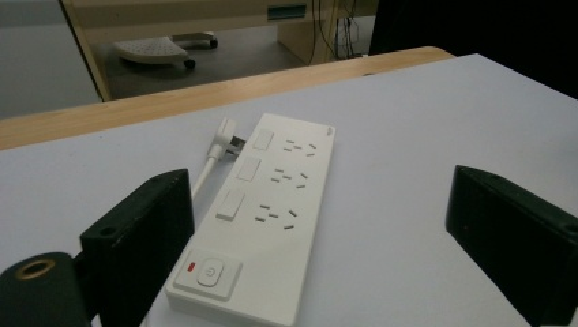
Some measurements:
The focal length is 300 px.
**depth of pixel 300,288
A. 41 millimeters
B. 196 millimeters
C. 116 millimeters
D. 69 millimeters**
B

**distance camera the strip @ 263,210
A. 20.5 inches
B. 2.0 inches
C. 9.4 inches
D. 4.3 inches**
C

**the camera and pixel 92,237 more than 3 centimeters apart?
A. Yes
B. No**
A

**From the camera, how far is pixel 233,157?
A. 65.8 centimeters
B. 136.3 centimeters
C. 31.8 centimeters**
C

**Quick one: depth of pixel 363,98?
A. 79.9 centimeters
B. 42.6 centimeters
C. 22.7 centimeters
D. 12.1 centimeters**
B

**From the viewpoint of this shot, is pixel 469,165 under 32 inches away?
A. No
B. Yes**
B

